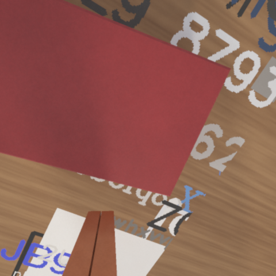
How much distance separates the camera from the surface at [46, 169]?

about 3.8in

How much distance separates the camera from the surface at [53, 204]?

about 4.1in

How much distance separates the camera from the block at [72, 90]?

about 2.2in

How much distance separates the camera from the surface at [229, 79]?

about 3.7in

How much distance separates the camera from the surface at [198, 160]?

about 4.2in

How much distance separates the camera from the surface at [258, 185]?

about 4.7in

